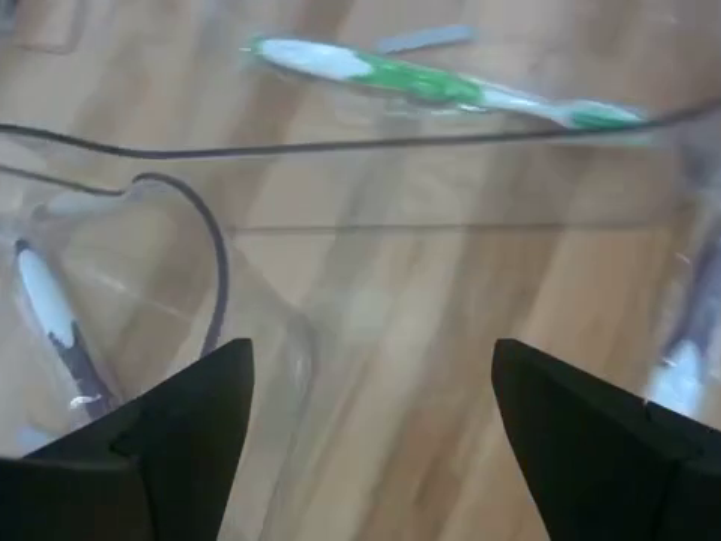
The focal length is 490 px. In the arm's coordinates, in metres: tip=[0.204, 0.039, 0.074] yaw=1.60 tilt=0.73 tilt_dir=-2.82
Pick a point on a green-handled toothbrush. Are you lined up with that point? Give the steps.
Green-handled toothbrush: at (332, 62)
Where the gripper would land if it went straight down: (421, 396)
Error right in the image ≈ -0.031 m
Error up in the image ≈ 0.153 m
Image right, in the arm's axes = (cos(yaw), sin(yaw)) = (cos(1.60), sin(1.60)) = (-0.029, 1.000)
Image up, in the arm's axes = (-sin(yaw), cos(yaw)) = (-1.000, -0.029)
Move = error right × image right + error up × image up = -0.031 × (-0.029, 1.000) + 0.153 × (-1.000, -0.029) = (-0.152, -0.035) m
Target = tip + move = (0.204, 0.039) + (-0.152, -0.035) = (0.052, 0.004) m
Length of the move = √((-0.152)² + (-0.035)²) = 0.156 m
Lined up (within 0.02 m)? 0.156 ≥ 0.02, so no
